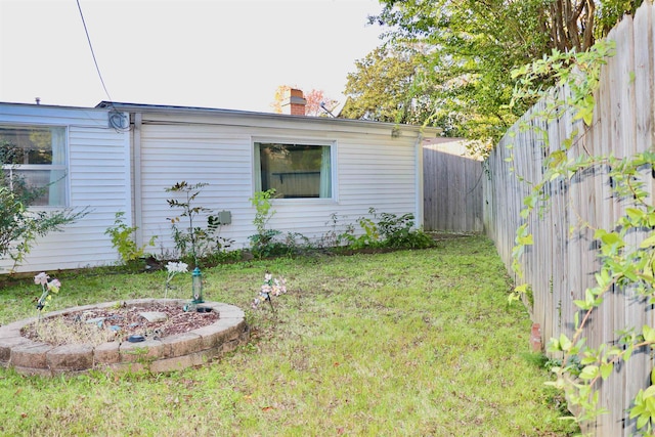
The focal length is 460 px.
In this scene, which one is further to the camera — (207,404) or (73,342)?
(73,342)

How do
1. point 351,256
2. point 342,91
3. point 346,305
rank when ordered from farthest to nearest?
point 342,91 → point 351,256 → point 346,305

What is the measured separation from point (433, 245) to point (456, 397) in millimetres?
6890

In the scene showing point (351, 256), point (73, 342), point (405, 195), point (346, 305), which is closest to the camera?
point (73, 342)

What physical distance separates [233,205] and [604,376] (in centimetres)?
763

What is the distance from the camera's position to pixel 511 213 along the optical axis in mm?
5473

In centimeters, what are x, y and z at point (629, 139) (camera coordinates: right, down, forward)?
(104, -27, 159)

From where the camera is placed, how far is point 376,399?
2652mm

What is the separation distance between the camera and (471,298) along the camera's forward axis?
15.9 feet

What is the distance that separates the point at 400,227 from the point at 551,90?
7266 mm

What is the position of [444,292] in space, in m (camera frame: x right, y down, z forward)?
(1.31, 0.83, 5.17)

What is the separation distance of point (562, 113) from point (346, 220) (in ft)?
24.7

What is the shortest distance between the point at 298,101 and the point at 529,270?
7.94 meters

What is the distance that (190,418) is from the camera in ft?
8.29

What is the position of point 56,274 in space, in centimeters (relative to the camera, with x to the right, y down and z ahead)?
(-404, 84, 689)

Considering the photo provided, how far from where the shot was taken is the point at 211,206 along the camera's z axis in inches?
328

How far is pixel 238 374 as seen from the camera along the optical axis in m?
3.10

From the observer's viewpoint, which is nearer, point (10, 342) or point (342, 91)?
point (10, 342)

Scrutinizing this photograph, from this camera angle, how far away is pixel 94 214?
7375 mm

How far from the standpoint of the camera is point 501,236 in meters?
6.64

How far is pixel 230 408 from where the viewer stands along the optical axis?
2.62 meters

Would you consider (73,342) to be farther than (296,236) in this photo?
No

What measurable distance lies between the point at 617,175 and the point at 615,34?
61 centimetres
